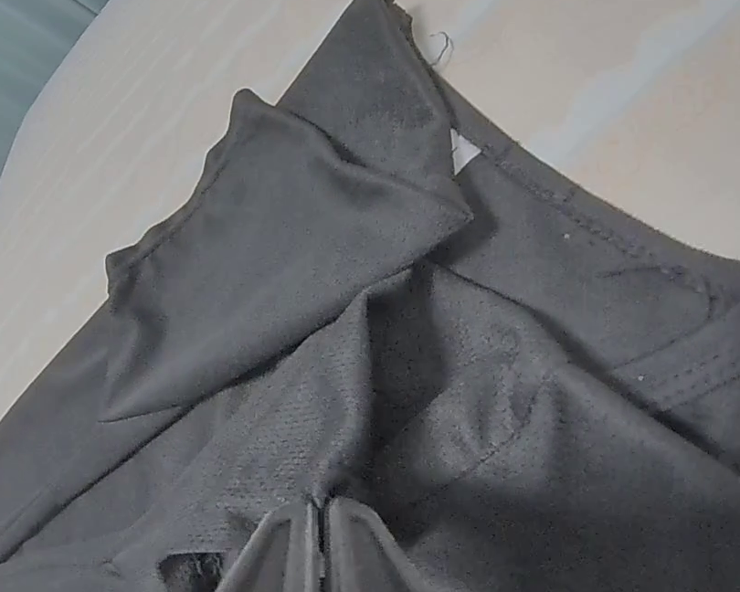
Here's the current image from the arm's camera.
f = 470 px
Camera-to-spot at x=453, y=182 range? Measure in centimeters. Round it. About 14 cm.
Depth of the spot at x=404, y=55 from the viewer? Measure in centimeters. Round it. About 16 cm.
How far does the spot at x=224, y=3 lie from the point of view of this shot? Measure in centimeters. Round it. About 35 cm.
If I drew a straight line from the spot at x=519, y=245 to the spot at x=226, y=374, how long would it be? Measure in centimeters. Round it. About 11 cm.
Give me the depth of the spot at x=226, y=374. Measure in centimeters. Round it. About 16 cm.
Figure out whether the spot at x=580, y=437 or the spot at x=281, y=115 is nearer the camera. The spot at x=580, y=437.
